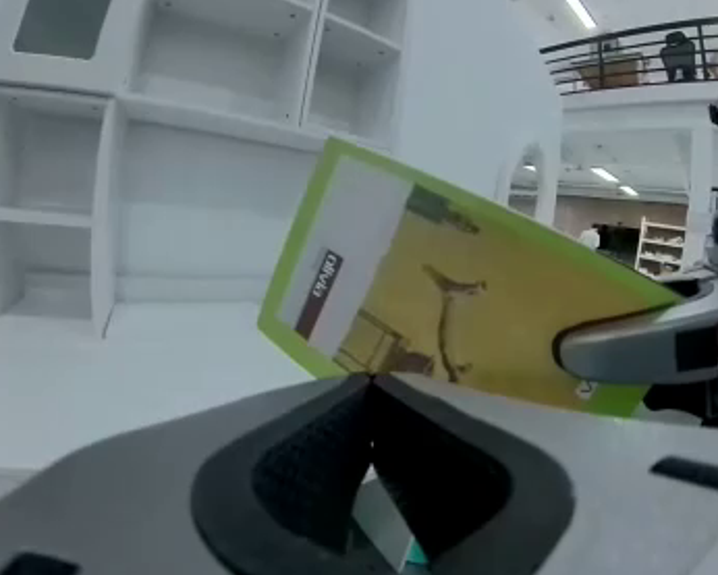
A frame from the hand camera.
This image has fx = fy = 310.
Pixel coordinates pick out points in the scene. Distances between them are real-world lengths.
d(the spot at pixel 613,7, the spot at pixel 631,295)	5959 millimeters
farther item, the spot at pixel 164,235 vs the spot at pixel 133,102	the spot at pixel 164,235
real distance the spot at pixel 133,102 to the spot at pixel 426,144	1005 millimeters
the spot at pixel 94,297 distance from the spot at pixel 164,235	293 millimeters
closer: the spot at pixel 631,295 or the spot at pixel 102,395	the spot at pixel 631,295
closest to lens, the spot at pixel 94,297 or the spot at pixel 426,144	the spot at pixel 94,297
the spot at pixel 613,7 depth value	2641 millimeters
